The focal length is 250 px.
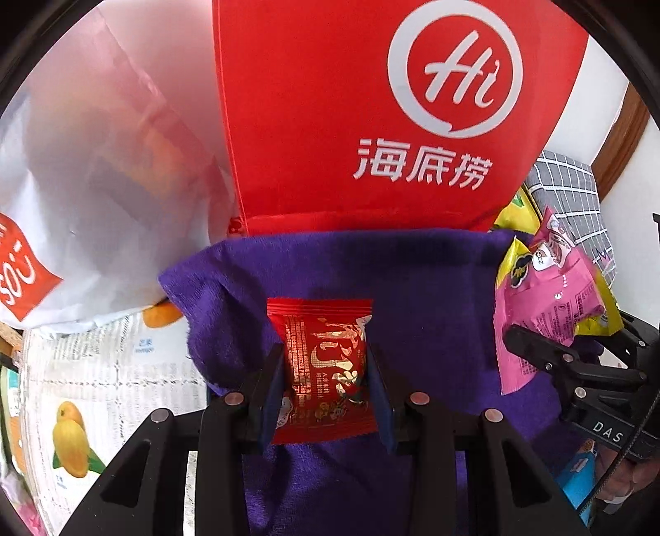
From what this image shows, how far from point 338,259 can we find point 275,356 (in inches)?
3.40

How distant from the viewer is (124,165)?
0.080 meters

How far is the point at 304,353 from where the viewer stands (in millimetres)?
106

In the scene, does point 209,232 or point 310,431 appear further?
point 209,232

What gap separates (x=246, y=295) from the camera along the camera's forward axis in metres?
0.150

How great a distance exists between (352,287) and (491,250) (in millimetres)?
136

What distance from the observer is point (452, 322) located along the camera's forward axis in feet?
0.568

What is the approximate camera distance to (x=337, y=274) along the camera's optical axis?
0.570 feet

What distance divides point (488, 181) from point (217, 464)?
0.211 m

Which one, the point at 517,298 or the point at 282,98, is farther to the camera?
the point at 517,298

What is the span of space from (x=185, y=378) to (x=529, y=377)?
0.227 metres

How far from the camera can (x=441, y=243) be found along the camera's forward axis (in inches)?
7.05

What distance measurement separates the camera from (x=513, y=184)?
151mm

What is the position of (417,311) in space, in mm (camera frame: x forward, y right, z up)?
(175, 67, -18)

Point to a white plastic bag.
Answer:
(95, 185)

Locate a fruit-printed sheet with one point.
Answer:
(102, 391)

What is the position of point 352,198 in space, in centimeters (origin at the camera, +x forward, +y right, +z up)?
(14.9, 1.7, 5.4)

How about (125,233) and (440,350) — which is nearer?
(125,233)

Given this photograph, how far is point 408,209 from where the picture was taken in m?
0.162

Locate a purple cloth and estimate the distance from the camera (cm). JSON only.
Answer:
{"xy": [433, 297], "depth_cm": 18.1}

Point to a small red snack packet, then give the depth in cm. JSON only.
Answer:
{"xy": [323, 370], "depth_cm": 10.3}
